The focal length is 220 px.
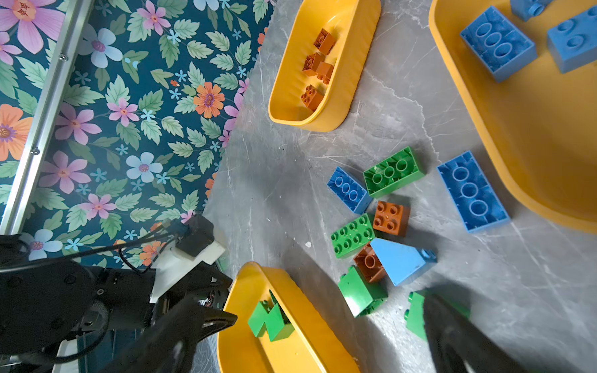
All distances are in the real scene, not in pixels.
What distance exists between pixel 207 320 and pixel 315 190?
0.238 m

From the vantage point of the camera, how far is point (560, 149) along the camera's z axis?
0.169 m

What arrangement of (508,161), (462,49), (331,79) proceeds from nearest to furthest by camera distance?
(508,161)
(462,49)
(331,79)

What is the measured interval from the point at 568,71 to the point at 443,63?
109mm

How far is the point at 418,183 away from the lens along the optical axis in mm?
250

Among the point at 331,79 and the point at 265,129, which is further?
the point at 265,129

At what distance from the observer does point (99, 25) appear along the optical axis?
55.4cm

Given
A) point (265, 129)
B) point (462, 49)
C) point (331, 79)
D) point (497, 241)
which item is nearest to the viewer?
point (497, 241)

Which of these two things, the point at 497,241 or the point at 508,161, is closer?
the point at 508,161

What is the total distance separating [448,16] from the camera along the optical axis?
0.214 meters

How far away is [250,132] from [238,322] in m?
0.413

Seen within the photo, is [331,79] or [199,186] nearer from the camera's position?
[331,79]

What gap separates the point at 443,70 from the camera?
0.253 metres

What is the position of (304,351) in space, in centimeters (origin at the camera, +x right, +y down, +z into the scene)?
(0.9, 21.7, 32.3)

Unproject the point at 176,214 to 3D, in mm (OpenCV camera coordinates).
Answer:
(-413, 88, 793)

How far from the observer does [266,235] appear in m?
0.450

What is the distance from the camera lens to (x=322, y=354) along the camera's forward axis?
246 mm

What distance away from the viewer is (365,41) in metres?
0.325

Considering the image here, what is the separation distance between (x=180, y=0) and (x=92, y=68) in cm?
28.3

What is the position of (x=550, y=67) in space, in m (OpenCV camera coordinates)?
(0.223, -0.099, 0.182)

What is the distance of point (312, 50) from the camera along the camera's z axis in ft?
1.420

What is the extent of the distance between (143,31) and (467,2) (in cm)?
73.0

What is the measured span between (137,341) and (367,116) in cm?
32.6
